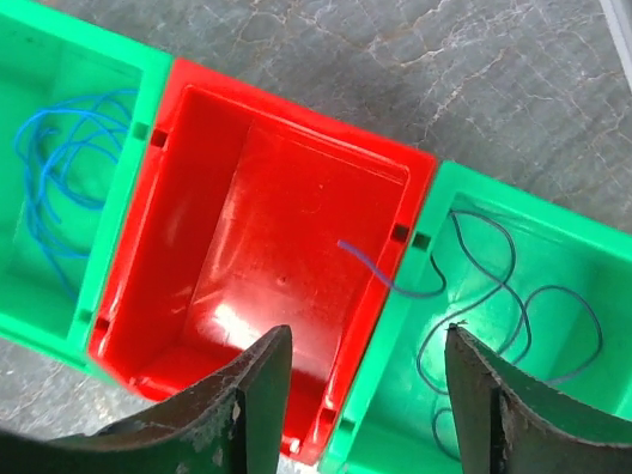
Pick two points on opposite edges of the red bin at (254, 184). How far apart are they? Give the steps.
Physical span ≈ 11.8 cm
Edges: (128, 216), (378, 313)
Span in the image = sqrt((378 - 128)^2 + (313 - 216)^2) = 268 px
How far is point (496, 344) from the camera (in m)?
0.28
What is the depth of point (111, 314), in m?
0.21
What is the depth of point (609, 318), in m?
0.24
